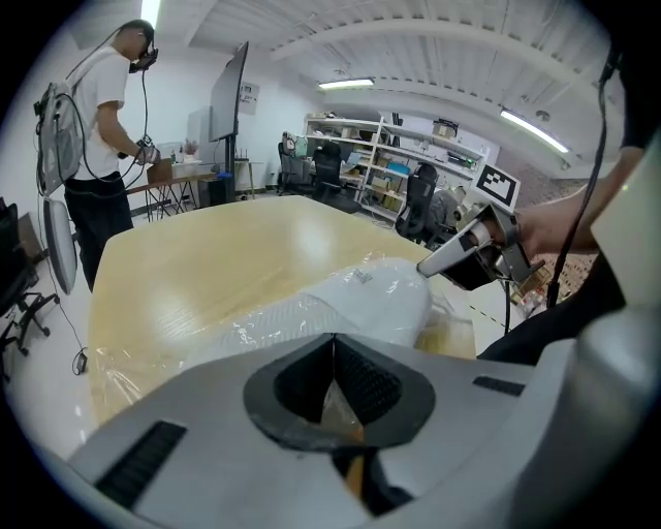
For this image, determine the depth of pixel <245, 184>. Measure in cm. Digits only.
263
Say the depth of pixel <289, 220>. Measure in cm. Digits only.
36
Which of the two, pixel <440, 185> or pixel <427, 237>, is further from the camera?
pixel <440, 185>
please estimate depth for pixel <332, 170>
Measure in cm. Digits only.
186
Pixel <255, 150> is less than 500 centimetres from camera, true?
Yes.
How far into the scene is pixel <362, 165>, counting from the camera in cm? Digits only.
298
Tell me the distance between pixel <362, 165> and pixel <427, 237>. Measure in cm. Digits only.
225
